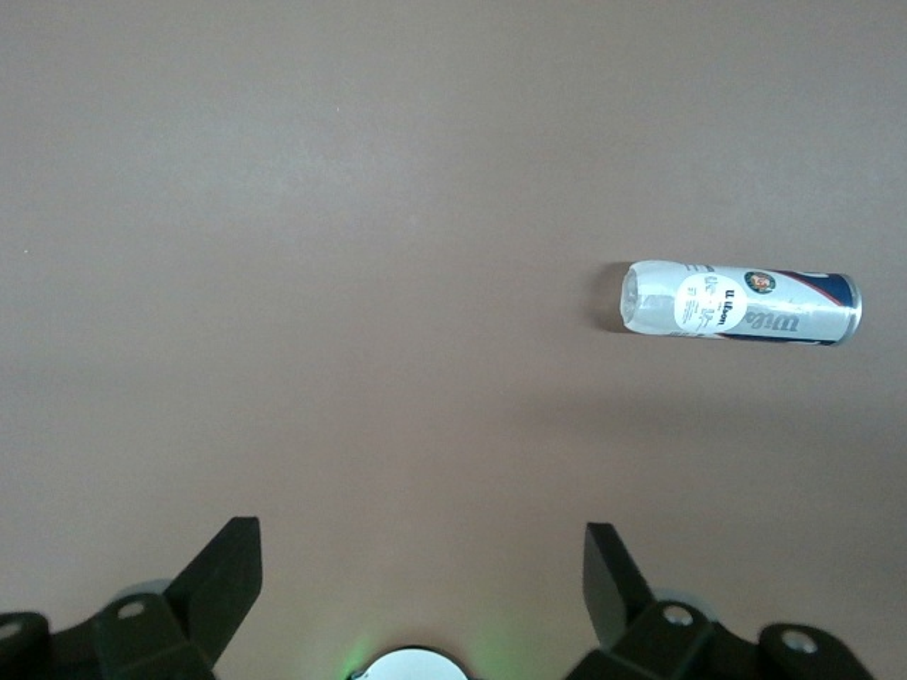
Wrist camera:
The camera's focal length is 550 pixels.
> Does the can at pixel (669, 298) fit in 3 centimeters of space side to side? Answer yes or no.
No
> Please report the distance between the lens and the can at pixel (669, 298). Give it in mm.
~526 millimeters
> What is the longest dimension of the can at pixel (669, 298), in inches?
~8.8 inches
